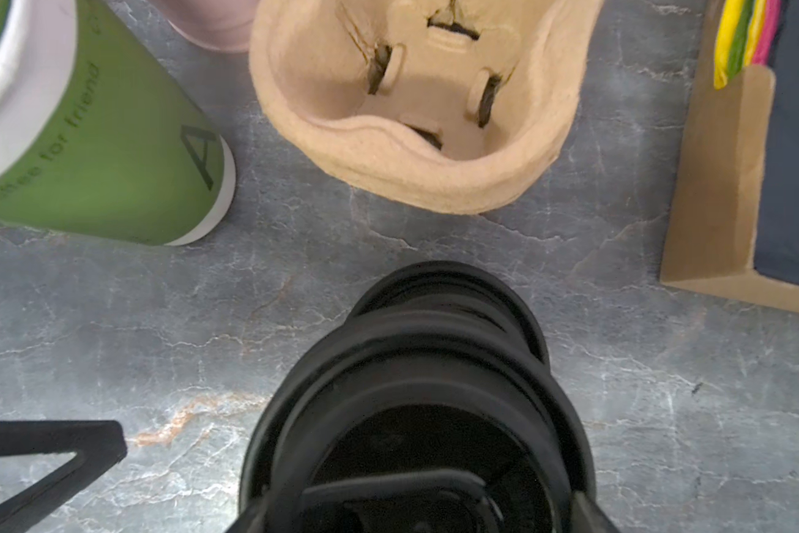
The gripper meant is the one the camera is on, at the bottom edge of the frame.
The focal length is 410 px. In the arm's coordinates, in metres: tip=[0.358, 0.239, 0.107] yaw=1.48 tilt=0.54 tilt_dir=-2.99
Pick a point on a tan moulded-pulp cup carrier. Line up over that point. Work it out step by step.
Tan moulded-pulp cup carrier: at (418, 52)
Spot straight below the gripper: (414, 522)
Error right in the picture: about -0.008 m
Error up in the picture: about 0.145 m
Picture right, in the arm's axes = (cos(yaw), sin(yaw)) = (cos(1.48), sin(1.48)) = (0.091, 0.996)
Picture up, in the arm's axes = (-sin(yaw), cos(yaw)) = (-0.996, 0.091)
Move = error right * picture right + error up * picture up = -0.008 * (0.091, 0.996) + 0.145 * (-0.996, 0.091) = (-0.145, 0.005) m
Goal = tip + move = (0.358, 0.239) + (-0.145, 0.005) = (0.213, 0.244) m
Distance to move = sqrt((-0.145)^2 + 0.005^2) = 0.145 m
Lined up before moving (within 0.02 m)? 0.145 >= 0.02, so no
